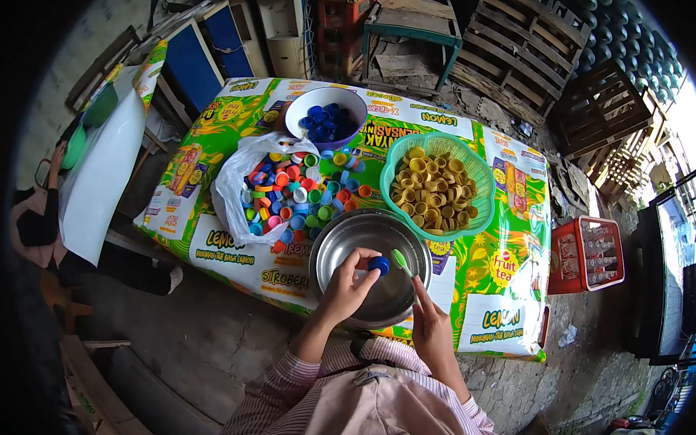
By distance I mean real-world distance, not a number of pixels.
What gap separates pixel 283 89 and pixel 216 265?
59.7 cm

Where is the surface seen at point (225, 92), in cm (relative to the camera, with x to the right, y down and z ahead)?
(-48.6, -49.4, 72.7)

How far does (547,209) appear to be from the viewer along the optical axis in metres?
0.535

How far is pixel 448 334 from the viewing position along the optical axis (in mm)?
298

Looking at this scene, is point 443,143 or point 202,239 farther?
point 443,143

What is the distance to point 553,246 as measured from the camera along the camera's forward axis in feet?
2.113

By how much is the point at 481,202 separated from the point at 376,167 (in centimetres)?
27.1

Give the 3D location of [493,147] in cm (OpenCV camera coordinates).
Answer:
(44.1, -22.3, 59.5)

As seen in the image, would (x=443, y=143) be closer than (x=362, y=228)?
No

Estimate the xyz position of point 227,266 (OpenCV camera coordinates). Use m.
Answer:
(-0.292, 0.113, 0.503)

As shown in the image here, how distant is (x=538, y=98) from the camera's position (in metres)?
1.454

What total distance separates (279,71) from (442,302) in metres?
2.141

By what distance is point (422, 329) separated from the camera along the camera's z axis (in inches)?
11.97

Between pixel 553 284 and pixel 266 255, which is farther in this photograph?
pixel 553 284

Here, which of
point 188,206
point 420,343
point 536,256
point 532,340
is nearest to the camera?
point 420,343

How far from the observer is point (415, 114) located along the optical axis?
63.7 cm

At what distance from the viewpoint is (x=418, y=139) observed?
512mm

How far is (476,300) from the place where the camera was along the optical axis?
0.446m

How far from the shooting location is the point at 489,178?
1.547 feet

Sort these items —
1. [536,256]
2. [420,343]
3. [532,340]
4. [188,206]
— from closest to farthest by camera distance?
[420,343], [532,340], [536,256], [188,206]

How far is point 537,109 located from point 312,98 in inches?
87.57

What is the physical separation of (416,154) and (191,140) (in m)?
0.742

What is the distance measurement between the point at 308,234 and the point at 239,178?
8.12 inches
